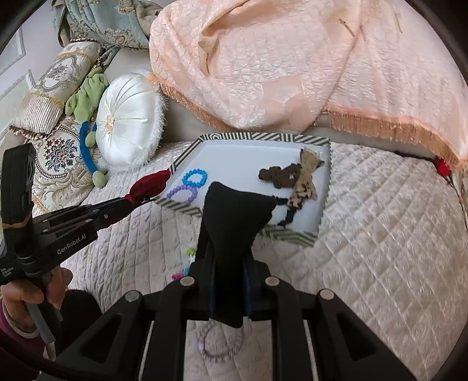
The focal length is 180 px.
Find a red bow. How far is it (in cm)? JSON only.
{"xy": [149, 184], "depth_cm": 19.3}
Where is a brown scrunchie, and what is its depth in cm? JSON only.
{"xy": [278, 175], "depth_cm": 29.8}
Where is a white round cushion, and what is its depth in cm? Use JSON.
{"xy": [128, 120], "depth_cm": 45.5}
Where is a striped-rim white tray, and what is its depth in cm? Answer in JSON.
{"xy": [263, 137], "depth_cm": 38.4}
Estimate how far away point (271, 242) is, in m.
0.243
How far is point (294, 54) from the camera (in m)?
0.265
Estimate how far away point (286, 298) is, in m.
0.062
